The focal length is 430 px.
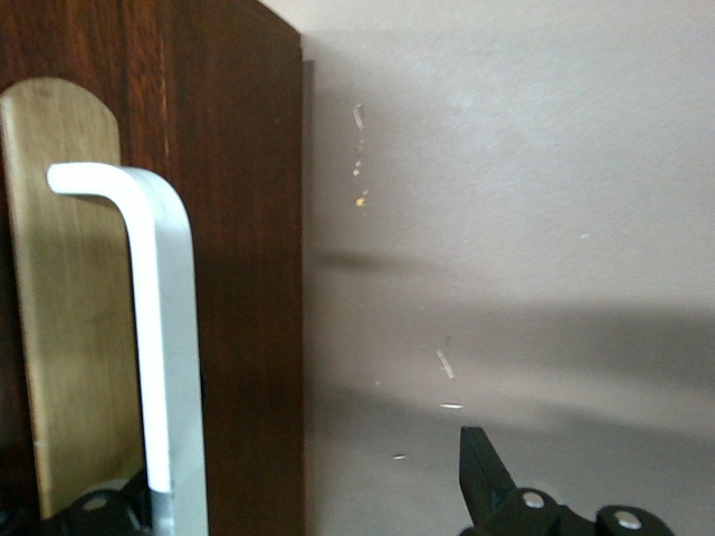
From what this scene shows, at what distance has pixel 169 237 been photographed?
0.354ft

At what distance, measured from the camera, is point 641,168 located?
0.191m

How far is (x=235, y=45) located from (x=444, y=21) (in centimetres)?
10.4

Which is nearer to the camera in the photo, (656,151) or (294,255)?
(656,151)

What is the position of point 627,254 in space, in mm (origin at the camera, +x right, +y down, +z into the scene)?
(123, -9, 198)

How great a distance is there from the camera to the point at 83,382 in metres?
0.119

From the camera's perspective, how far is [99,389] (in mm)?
123

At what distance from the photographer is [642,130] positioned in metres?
0.189

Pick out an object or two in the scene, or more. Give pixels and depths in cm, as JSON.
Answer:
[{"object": "white bar", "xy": [167, 335], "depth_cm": 10.8}]

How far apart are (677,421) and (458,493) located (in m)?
0.118

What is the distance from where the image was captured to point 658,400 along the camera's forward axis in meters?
0.201

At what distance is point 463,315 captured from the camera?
23.2cm

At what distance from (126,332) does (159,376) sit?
0.031m

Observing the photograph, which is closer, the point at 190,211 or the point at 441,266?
the point at 190,211

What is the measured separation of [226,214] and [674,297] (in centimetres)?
20.2

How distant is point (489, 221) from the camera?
220 millimetres

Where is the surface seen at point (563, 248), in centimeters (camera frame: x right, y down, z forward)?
(9.8, -1.2, 20.8)

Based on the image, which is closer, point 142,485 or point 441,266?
point 142,485
